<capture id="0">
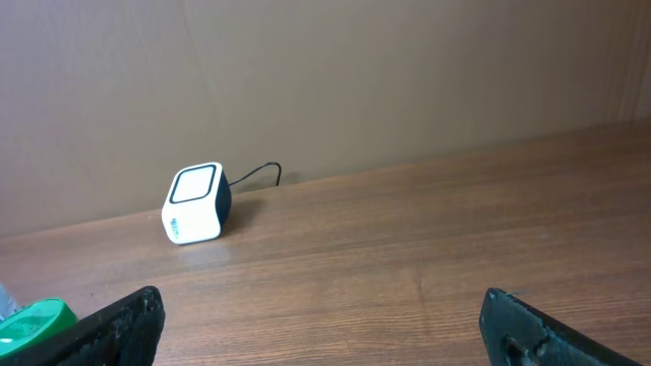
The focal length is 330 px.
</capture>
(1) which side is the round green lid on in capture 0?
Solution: left
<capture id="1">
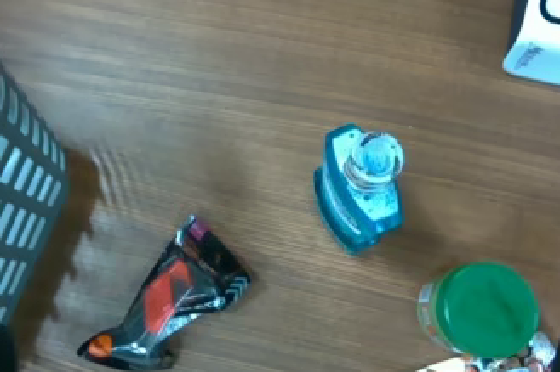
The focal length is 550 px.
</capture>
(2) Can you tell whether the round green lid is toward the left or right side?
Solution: right
